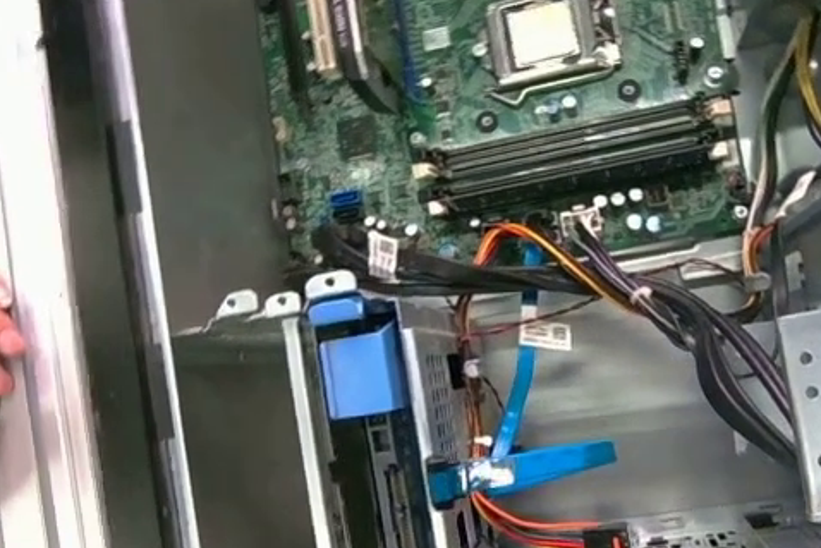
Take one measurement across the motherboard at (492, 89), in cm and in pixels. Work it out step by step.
True size: about 25.2 cm
Edges: (270, 89), (734, 89)
Apparent size = 734 - 270 = 464 px
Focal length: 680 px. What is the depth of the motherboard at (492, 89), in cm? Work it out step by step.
Depth = focal length * true size / apparent size = 680 * 25.2 / 464 = 36.9 cm
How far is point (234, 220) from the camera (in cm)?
32.1
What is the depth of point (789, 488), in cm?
35.1
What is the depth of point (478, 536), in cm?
27.8
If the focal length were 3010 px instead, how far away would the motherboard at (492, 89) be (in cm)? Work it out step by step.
Depth = focal length * true size / apparent size = 3010 * 25.2 / 464 = 163.5 cm
